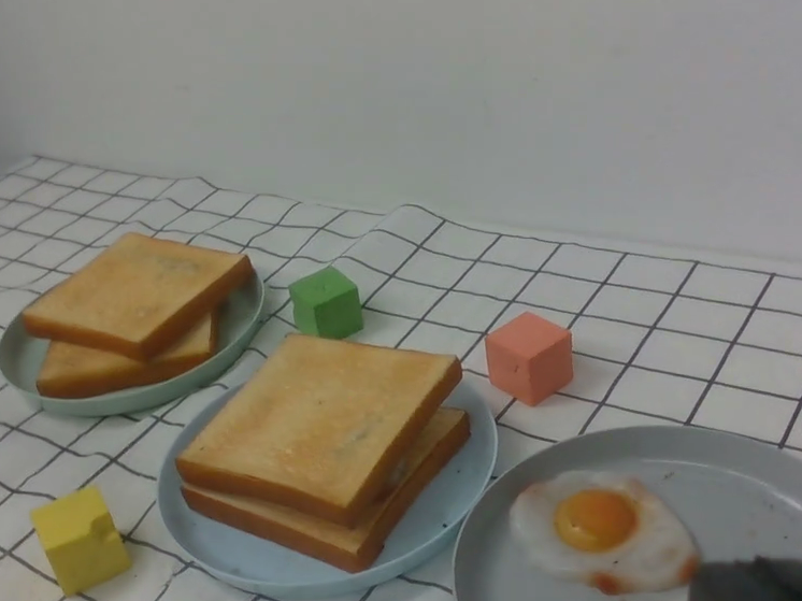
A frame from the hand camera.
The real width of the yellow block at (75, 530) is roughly 36 millimeters.
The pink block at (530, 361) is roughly 55 millimeters across.
